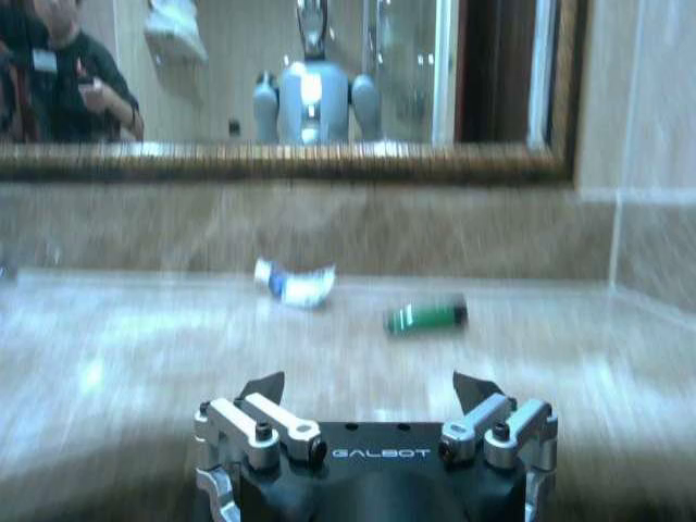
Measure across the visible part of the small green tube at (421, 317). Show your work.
Physical size: about 10.4 cm
Edge pixels: (385, 322), (466, 311)
Size in the image = sqrt((466 - 385)^2 + (322 - 311)^2) = 82 px
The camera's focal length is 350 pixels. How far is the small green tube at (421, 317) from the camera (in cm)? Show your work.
Distance = focal length * physical size / size in the image = 350 * 10.4 / 82 = 44.4 cm
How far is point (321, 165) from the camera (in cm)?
61.1
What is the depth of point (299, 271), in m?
0.644
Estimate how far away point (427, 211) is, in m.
0.618
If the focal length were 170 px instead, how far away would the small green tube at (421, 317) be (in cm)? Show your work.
Distance = focal length * physical size / size in the image = 170 * 10.4 / 82 = 21.6 cm
